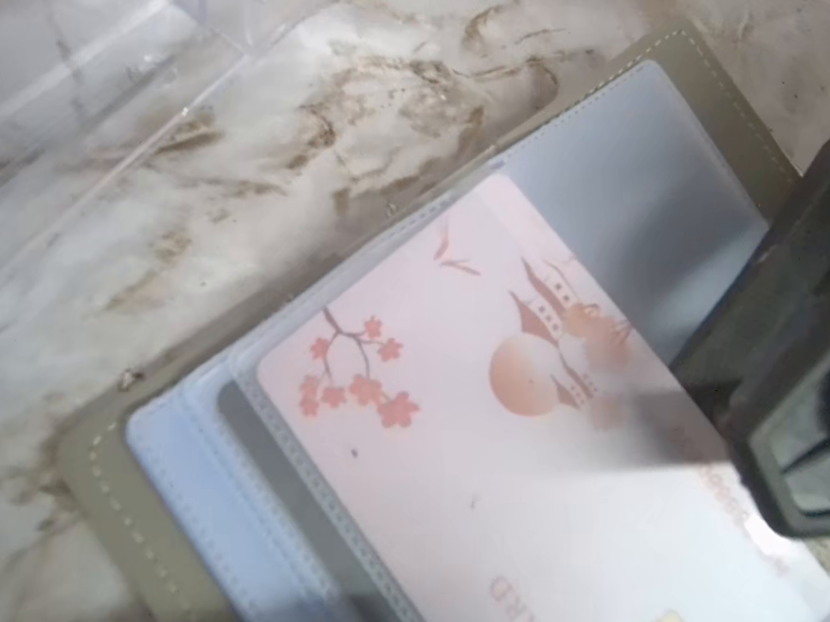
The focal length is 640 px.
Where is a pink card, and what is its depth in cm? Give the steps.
Position in the image: (515, 452)
Edges: (415, 604), (687, 397)
Size in the image = sqrt((687 - 415)^2 + (604 - 397)^2) = 342 px
True size: about 5.5 cm
Distance = focal length * true size / size in the image = 640 * 5.5 / 342 = 10.3 cm
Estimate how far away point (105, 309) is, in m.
0.110
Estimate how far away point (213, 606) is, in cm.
9.5
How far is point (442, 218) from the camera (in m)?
0.117
